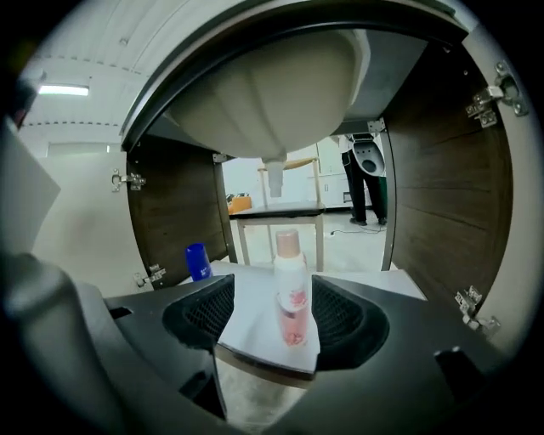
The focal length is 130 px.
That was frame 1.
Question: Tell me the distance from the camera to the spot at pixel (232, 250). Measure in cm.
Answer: 64.6 cm

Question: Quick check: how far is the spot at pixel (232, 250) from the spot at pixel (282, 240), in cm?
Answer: 55.6 cm

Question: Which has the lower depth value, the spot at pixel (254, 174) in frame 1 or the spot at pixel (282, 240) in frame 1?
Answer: the spot at pixel (282, 240) in frame 1

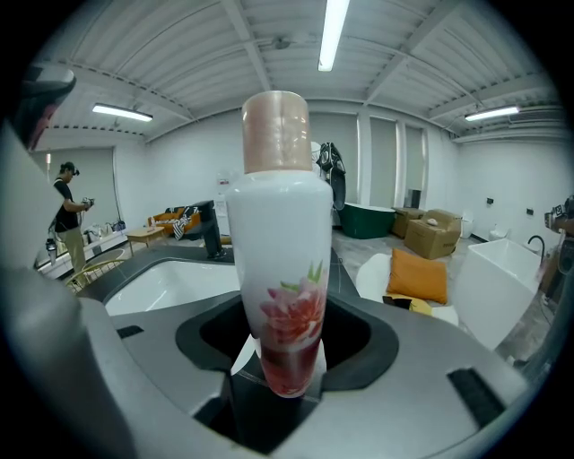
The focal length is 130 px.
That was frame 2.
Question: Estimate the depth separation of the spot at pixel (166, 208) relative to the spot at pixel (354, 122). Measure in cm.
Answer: 76.5 cm

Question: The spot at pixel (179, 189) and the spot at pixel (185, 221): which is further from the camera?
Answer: the spot at pixel (179, 189)

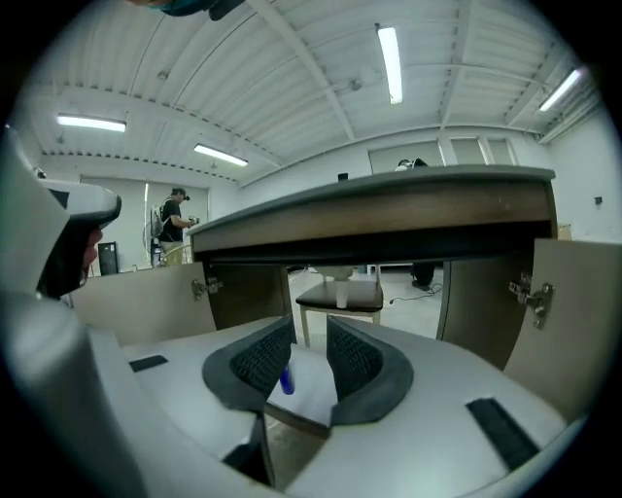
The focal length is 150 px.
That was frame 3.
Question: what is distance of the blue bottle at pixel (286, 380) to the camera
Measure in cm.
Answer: 33.3 cm

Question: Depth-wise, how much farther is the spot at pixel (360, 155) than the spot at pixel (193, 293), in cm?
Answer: 237.6 cm

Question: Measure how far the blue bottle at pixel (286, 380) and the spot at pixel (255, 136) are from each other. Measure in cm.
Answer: 342.3 cm

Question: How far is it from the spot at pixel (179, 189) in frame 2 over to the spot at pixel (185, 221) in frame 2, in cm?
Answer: 111.5 cm

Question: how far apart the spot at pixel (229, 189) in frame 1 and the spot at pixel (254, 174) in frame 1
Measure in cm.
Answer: 89.6 cm

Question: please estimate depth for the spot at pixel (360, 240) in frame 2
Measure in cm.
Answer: 216.2 cm

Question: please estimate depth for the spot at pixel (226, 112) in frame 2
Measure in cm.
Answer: 224.3 cm

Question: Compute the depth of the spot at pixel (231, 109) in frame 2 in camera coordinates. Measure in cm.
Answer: 218.3 cm

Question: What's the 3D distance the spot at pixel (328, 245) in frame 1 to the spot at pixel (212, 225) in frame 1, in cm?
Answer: 92.5 cm

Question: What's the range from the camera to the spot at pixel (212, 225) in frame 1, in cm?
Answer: 54.9 cm

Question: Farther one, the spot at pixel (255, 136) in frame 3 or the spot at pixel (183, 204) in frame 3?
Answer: the spot at pixel (183, 204) in frame 3

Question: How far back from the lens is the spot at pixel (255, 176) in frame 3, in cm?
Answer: 392.5 cm

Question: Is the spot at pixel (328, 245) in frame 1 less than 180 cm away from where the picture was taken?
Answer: yep

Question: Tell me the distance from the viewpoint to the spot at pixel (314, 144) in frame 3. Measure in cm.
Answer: 290.2 cm

